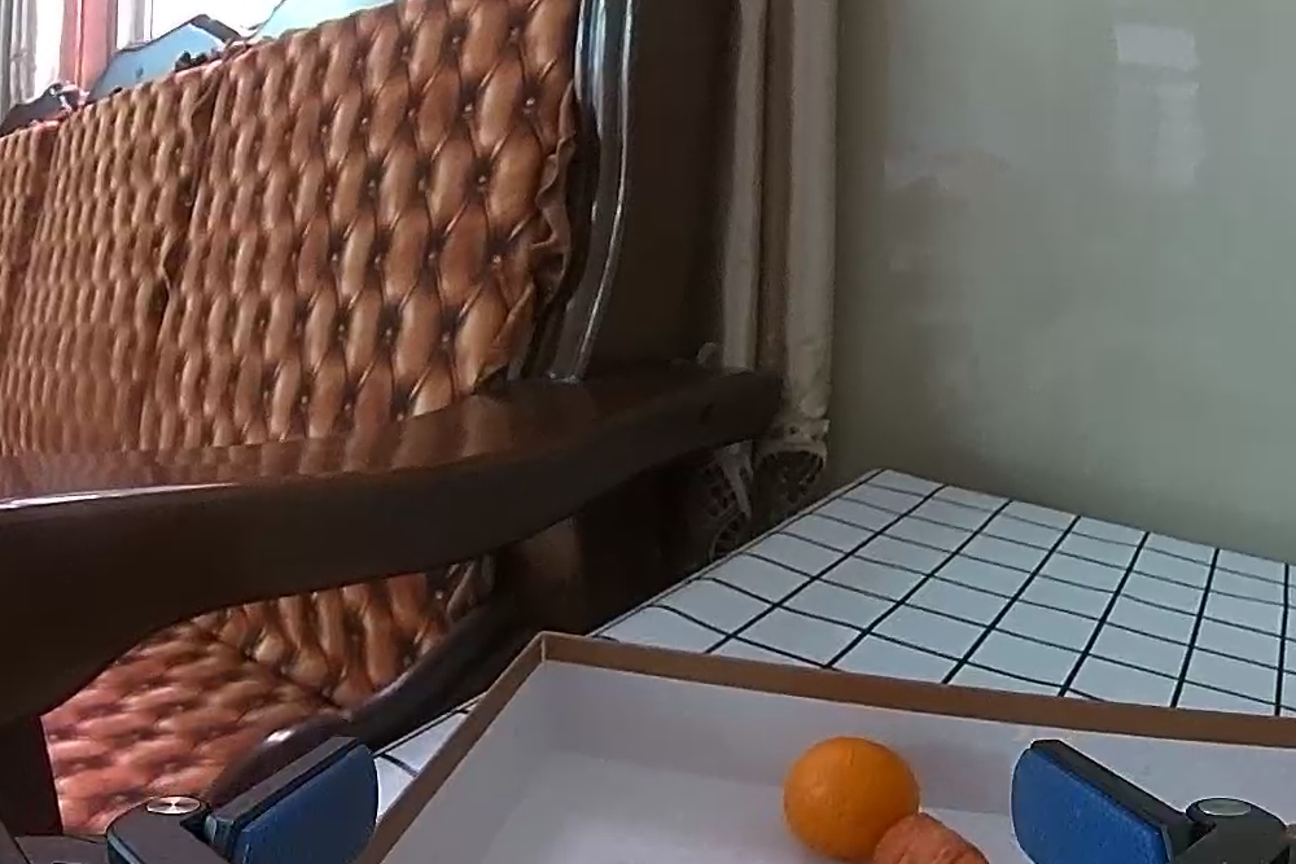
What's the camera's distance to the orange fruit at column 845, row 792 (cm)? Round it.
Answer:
Estimated at 26 centimetres.
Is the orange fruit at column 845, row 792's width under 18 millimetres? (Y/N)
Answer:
N
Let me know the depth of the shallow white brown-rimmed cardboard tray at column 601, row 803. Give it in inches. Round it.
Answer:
12 inches from the camera.
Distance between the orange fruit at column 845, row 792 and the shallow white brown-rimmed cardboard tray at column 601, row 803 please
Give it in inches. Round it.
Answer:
Estimated: 3 inches.
